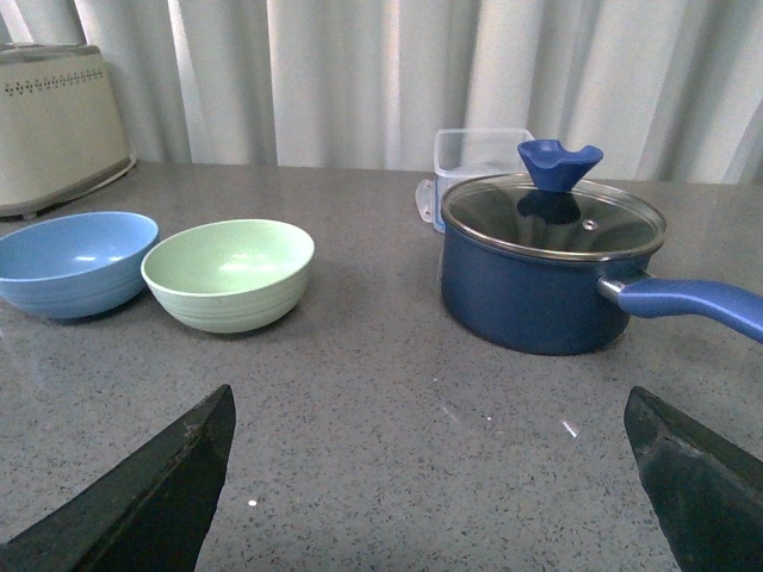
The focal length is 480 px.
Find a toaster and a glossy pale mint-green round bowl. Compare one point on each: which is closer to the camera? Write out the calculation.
Toaster: pixel (64, 148), depth ≈ 62.8 cm
Glossy pale mint-green round bowl: pixel (227, 277), depth ≈ 43.5 cm
Depths: 43.5 < 62.8
Answer: glossy pale mint-green round bowl
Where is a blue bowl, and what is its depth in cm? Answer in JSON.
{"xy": [75, 259], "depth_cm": 44.6}
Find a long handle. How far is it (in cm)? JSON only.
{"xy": [645, 297], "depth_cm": 28.5}
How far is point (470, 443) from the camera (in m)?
0.283
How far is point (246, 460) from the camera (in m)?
0.272
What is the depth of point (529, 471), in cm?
26.6
